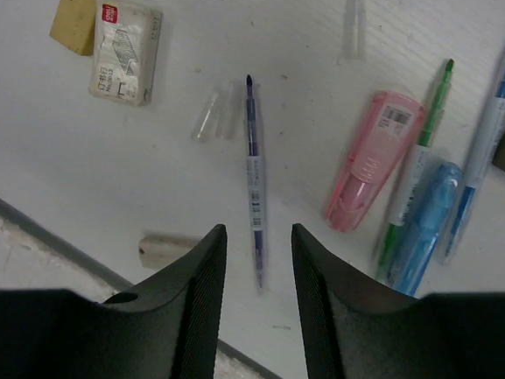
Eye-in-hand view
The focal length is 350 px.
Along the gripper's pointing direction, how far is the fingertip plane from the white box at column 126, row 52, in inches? 3.6 in
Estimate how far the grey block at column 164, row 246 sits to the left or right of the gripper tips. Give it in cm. left 6.5 cm
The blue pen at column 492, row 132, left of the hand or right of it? right
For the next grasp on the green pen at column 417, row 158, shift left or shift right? right
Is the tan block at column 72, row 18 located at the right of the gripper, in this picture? no
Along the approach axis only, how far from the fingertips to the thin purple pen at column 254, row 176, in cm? 5.6 cm
